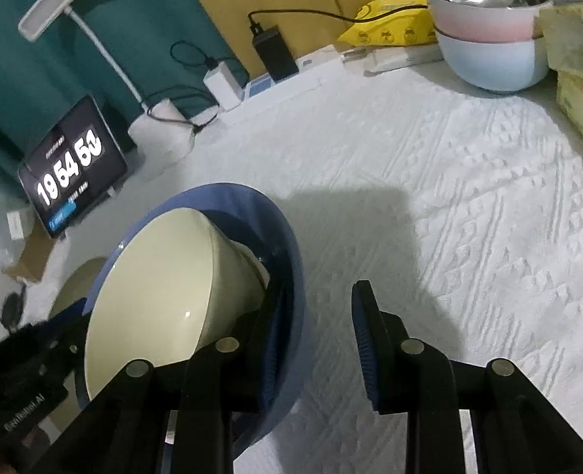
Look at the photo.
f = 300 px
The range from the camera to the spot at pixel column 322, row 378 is 0.166m.
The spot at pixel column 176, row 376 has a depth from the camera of 0.076m.
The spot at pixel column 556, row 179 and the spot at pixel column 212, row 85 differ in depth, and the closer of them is the spot at pixel column 556, row 179.
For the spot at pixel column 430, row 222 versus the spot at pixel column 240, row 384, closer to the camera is the spot at pixel column 240, row 384.
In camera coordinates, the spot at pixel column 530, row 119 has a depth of 0.180m.
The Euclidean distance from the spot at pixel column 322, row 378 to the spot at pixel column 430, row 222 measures 0.121m.
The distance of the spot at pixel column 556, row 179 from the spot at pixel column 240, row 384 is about 0.222m.
